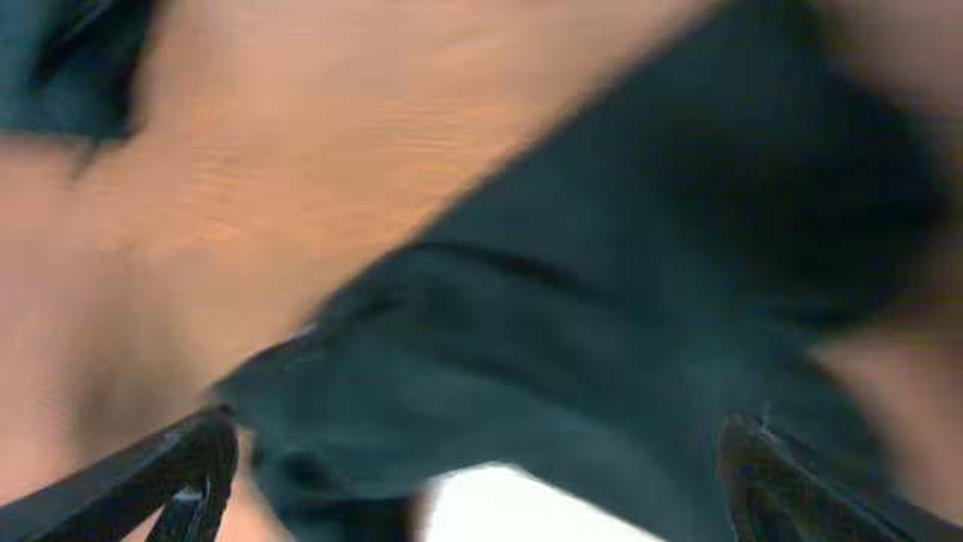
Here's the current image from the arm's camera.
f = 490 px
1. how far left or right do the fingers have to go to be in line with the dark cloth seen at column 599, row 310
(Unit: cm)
The lateral move that lines the hand up with the dark cloth seen at column 599, row 310 is 7.3 cm to the right.
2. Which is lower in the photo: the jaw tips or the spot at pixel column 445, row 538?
The spot at pixel column 445, row 538 is lower in the photo.
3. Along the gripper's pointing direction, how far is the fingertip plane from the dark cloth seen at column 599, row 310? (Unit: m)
The forward distance from the fingertips along the gripper's pointing direction to the dark cloth seen at column 599, row 310 is 0.186 m.
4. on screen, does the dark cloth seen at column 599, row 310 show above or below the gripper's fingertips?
In the photo, the dark cloth seen at column 599, row 310 is above the gripper's fingertips.
